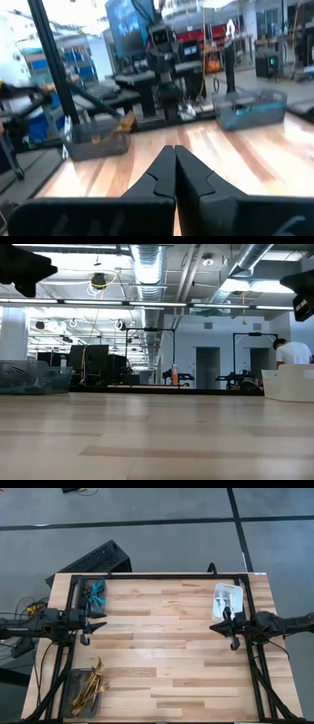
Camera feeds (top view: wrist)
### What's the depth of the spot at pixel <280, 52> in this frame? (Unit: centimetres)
roughly 432.4 centimetres

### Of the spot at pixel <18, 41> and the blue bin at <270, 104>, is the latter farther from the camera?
no

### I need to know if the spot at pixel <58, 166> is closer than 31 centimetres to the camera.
no

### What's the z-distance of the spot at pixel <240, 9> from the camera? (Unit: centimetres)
roughly 410.1 centimetres

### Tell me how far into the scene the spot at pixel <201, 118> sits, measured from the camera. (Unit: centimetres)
roughly 77.5 centimetres

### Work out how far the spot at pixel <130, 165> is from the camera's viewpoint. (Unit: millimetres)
roughly 563 millimetres

